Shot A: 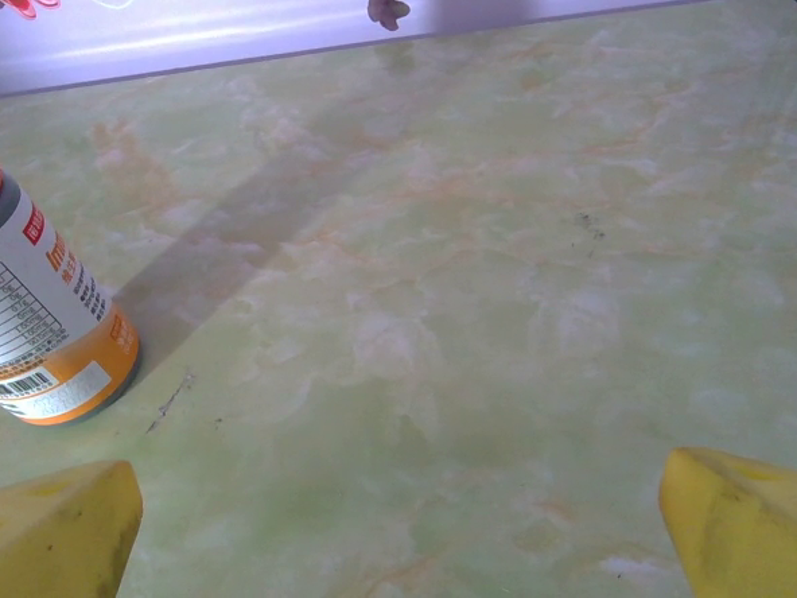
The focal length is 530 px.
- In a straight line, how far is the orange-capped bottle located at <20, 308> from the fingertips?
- 13.8 centimeters
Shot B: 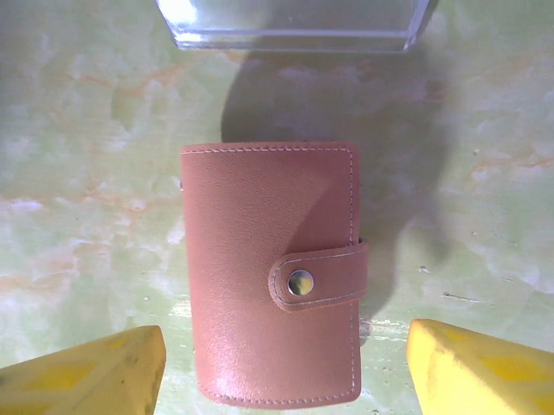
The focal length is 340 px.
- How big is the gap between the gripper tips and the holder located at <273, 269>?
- 3.5 centimeters
